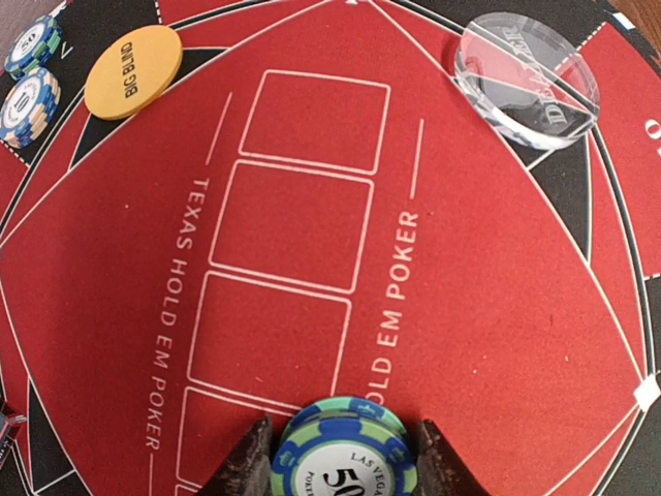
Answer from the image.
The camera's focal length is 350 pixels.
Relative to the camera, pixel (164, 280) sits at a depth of 4 inches.
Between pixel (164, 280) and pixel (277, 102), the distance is 3 inches.
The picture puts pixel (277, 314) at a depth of 4 inches.
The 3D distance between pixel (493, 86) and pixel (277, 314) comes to 4 inches.
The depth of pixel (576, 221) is 4 inches.
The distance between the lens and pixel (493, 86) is 4 inches.
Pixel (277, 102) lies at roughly 4 inches from the camera.
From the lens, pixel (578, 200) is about 4 inches away.
